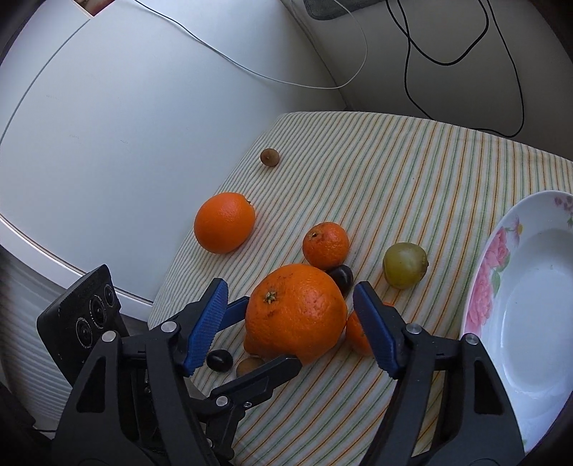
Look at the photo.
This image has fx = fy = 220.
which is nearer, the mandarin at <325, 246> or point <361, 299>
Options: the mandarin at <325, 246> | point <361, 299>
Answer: point <361, 299>
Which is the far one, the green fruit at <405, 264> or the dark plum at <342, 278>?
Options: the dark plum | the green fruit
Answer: the dark plum
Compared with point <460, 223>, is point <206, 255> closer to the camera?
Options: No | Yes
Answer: No
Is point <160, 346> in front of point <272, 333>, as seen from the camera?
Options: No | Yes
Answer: Yes
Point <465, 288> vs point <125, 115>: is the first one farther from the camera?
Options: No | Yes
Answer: No
